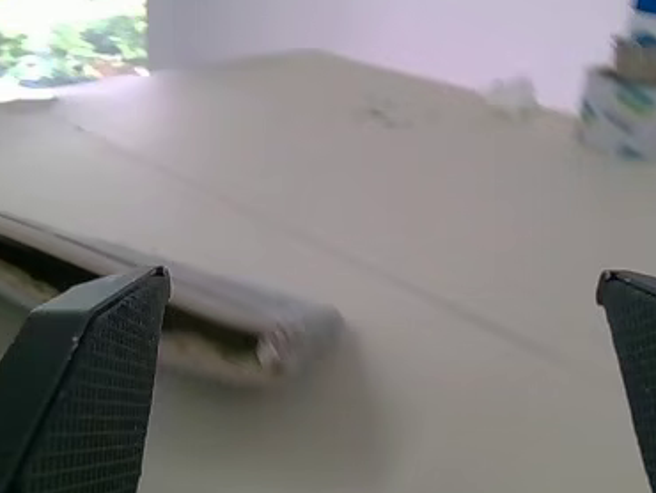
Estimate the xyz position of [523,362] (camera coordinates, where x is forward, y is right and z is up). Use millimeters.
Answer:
(306, 86, -51)

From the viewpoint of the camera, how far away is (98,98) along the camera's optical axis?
67.2 centimetres

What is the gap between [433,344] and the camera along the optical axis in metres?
0.316

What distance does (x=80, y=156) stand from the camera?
0.523 meters

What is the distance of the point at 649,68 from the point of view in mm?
542

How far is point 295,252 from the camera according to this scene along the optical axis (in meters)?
0.399

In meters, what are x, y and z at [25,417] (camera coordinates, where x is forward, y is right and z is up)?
(0.062, -0.027, -0.015)

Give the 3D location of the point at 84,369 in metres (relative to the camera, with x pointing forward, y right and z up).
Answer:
(0.071, -0.025, -0.012)

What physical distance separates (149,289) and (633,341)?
0.218 ft

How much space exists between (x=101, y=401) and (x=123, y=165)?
1.512 ft

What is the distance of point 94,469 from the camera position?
7.3cm

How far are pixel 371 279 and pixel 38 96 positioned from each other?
45.4 centimetres

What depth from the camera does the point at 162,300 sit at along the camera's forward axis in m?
0.104

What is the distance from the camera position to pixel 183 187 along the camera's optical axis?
0.478m

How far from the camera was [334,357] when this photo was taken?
30.1 centimetres

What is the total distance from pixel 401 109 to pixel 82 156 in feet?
1.000
